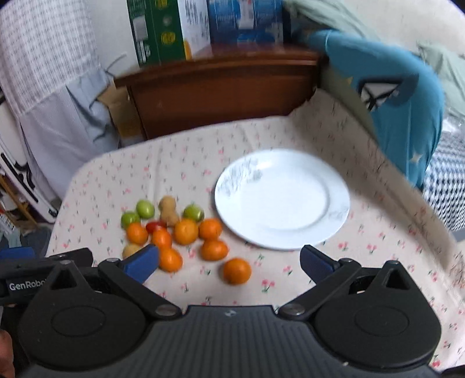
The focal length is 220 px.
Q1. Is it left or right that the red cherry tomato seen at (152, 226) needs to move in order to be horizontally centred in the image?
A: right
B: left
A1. A

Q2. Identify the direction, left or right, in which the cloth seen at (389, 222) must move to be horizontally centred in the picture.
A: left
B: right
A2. A

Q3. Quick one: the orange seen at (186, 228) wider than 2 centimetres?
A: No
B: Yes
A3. B

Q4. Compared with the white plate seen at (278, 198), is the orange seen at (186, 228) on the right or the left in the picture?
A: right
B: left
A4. B

